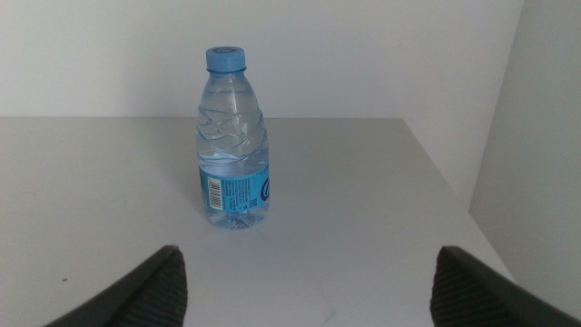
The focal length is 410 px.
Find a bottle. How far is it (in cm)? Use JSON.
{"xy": [232, 136], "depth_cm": 35.3}
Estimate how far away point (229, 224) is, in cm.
39.0
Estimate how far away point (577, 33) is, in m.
0.491
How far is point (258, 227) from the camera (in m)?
0.417
